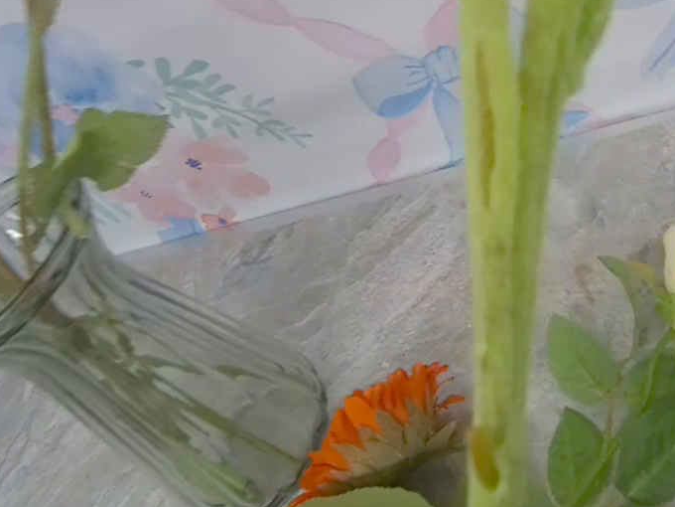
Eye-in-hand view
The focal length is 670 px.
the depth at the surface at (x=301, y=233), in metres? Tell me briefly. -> 0.592 m.
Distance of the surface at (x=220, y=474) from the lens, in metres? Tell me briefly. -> 0.445 m, roughly.
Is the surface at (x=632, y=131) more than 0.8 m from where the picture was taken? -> no
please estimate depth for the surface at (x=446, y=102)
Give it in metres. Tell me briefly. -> 0.508 m or so.
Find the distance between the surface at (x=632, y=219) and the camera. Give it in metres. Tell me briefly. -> 0.415 m.
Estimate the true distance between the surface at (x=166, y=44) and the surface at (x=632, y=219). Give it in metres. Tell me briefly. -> 0.355 m
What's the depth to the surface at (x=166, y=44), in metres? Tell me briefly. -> I'd say 0.522 m.
